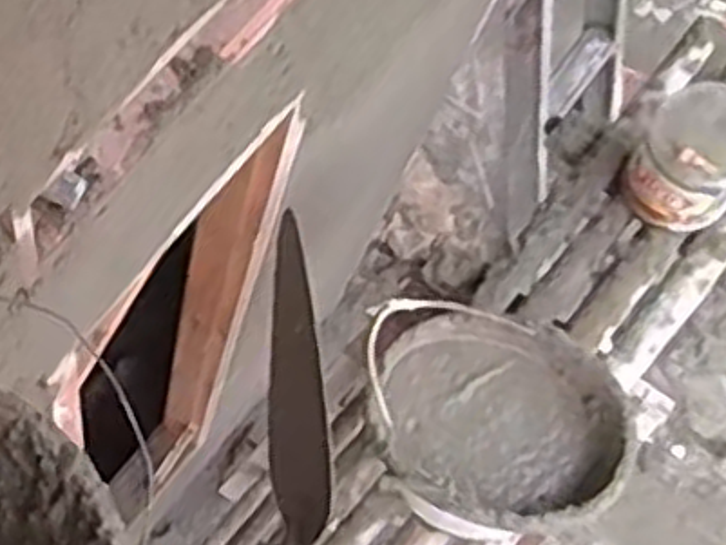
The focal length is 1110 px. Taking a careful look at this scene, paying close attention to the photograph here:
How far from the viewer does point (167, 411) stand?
2386 mm

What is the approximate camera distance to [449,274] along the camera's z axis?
5.117 ft

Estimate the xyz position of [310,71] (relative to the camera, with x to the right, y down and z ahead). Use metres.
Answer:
(-0.064, -0.221, 1.268)

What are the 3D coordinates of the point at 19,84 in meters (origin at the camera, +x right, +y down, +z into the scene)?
(-0.212, -0.118, 0.670)

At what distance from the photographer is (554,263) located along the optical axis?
5.175ft

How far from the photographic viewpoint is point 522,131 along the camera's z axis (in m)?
2.335

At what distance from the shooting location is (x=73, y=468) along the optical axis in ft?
2.146

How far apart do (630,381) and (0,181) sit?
1006mm

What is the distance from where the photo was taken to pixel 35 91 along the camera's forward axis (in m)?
0.696

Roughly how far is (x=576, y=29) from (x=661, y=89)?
840mm

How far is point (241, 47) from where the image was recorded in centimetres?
102.1

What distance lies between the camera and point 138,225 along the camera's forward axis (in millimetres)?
1062

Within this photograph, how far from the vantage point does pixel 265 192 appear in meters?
1.499

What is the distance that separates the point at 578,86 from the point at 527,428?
1315 millimetres

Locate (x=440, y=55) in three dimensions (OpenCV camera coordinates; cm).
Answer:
(11.0, -34.2, 187.3)
